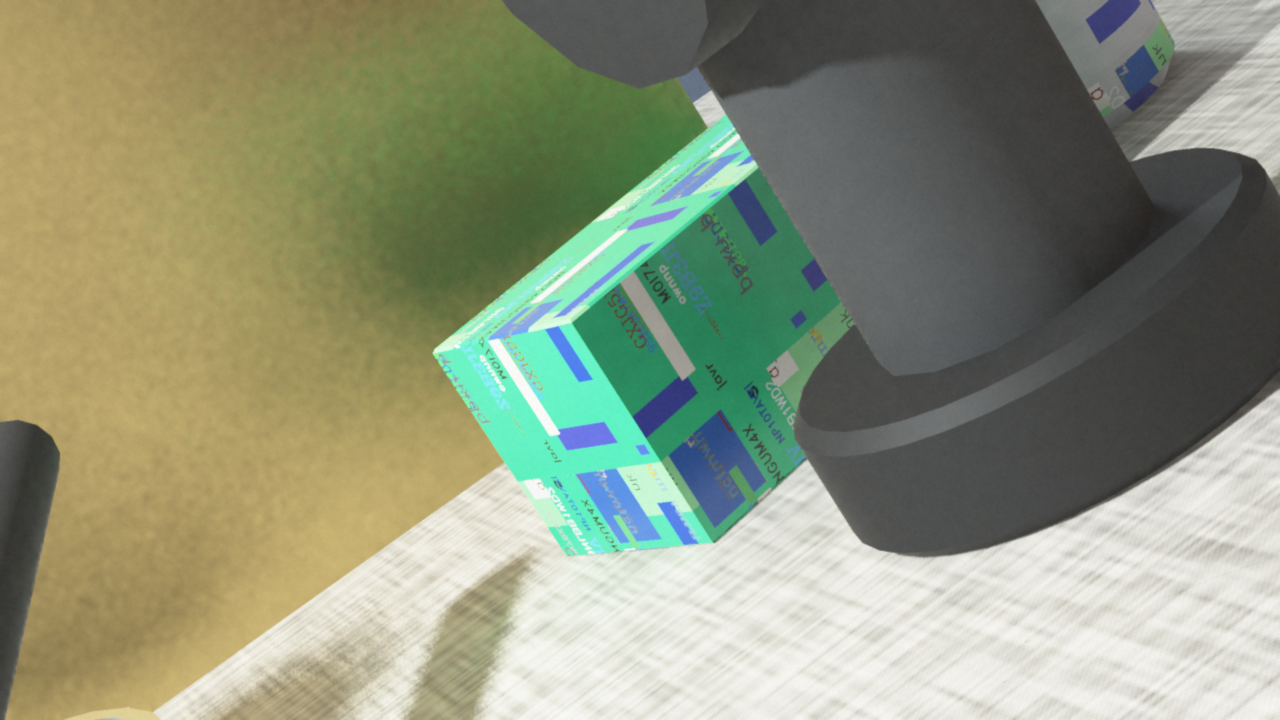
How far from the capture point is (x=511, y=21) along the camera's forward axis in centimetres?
93.1

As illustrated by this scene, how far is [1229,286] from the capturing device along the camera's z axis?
628 mm

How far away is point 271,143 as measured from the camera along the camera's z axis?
91.1cm

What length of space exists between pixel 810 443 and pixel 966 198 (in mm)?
72

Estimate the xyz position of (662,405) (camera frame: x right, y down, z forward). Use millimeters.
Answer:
(6, 12, 747)

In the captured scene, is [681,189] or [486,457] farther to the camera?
[486,457]

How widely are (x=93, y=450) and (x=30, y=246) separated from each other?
0.066m

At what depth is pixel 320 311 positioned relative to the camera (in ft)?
3.019

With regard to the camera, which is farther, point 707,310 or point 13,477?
point 707,310

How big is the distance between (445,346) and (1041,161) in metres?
0.212

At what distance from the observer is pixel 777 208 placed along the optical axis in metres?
0.773

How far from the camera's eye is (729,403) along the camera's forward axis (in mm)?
758

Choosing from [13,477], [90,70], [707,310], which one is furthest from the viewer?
[90,70]

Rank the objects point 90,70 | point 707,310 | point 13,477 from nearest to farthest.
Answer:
1. point 13,477
2. point 707,310
3. point 90,70

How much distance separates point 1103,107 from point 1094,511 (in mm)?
277

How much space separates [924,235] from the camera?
63.7cm

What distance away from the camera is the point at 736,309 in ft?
2.502

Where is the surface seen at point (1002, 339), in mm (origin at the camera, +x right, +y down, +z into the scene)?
(81, -5, 644)

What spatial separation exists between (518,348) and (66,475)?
0.676 ft

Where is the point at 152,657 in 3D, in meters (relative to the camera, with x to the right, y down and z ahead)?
(-0.154, 0.094, 0.913)

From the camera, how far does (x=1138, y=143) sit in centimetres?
85.6

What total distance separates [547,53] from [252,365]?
5.44 inches
